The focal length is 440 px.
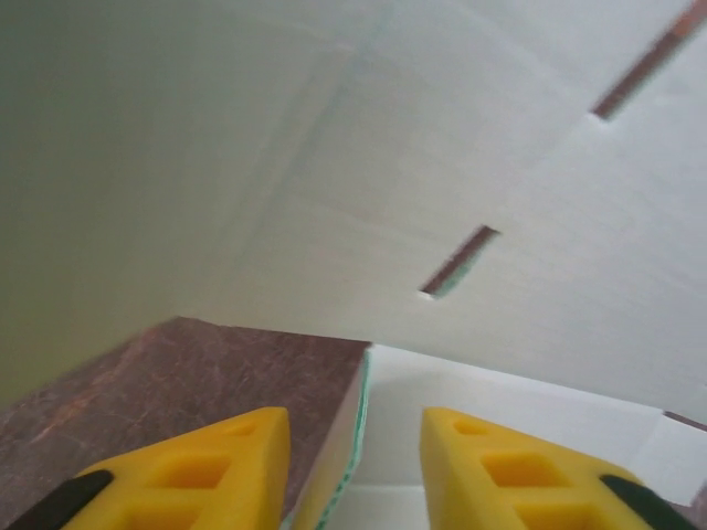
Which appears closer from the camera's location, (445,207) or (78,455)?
(445,207)

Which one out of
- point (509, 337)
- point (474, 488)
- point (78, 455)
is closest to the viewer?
point (474, 488)

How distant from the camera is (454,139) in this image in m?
0.064

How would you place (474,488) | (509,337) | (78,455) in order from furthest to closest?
(78,455) → (509,337) → (474,488)

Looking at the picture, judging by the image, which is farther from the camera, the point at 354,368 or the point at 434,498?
the point at 354,368

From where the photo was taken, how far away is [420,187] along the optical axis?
0.226ft

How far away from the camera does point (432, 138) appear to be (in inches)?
2.49

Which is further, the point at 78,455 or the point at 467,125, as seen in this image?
the point at 78,455

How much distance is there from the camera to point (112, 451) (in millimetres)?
245

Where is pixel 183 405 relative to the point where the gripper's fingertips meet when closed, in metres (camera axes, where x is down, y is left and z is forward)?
(0.050, 0.100, 0.167)

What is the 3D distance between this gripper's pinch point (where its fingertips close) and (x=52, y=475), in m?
0.232

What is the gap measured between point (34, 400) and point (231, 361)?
116 millimetres

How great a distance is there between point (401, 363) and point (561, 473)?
4.5cm

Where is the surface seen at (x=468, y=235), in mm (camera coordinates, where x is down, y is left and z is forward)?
(-6, -22, 80)

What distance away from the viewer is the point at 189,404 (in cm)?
26.1

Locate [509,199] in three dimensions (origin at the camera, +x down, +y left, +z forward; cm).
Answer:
(-1.2, -2.8, 7.5)

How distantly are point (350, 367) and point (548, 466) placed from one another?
8.57 inches

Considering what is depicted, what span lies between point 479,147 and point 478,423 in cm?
5.0

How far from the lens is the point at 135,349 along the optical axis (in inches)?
10.90

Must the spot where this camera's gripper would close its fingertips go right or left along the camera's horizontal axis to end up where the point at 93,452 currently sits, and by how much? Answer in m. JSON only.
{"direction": "left", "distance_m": 0.146}

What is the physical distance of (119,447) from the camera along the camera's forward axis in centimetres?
24.6

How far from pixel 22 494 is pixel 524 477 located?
0.274 m

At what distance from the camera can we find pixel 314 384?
272 mm

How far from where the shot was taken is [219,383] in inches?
10.58

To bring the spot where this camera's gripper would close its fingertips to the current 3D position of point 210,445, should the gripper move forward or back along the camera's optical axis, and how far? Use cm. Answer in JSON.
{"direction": "back", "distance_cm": 2.2}

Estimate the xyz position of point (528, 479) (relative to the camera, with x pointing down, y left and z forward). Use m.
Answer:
(0.035, -0.029, 0.070)

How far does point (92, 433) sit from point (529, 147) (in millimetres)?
278
